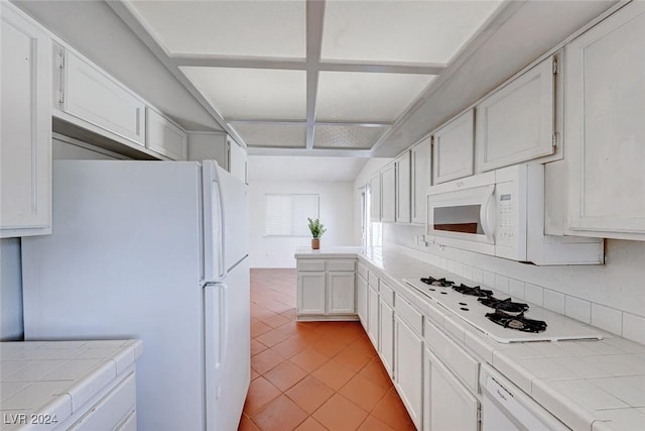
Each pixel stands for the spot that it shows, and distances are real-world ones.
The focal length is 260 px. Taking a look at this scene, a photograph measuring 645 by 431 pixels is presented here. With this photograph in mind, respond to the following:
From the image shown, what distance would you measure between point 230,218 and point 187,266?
1.23 ft

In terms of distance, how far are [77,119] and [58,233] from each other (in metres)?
0.53

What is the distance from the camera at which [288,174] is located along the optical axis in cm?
602

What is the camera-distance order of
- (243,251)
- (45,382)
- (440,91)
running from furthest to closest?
1. (243,251)
2. (440,91)
3. (45,382)

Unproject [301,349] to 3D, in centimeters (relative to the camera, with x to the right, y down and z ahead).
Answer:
(-22, 141, 276)

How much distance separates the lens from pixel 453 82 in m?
1.41

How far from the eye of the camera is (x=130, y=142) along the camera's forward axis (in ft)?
5.21

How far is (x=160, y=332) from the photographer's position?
46.9 inches

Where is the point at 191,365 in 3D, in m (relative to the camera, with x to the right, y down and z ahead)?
(-0.60, 0.69, 1.21)

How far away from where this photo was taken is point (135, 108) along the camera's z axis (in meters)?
1.62

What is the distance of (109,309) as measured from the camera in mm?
1168

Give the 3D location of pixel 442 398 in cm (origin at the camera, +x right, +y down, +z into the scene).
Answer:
(62, 94, 134)

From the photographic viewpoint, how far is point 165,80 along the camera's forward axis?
1463 millimetres

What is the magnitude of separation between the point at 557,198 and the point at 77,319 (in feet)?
6.99

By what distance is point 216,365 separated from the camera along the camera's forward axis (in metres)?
1.26

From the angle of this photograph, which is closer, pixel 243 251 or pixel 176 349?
pixel 176 349

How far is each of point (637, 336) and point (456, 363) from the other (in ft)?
2.18

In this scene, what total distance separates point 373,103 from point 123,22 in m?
1.33

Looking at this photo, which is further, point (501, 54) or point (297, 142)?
point (297, 142)

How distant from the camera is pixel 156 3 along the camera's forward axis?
93 centimetres

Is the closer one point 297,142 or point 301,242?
point 297,142

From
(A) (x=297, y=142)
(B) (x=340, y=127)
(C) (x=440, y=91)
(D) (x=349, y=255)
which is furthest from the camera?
(D) (x=349, y=255)

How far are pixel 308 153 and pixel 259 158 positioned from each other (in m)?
2.37
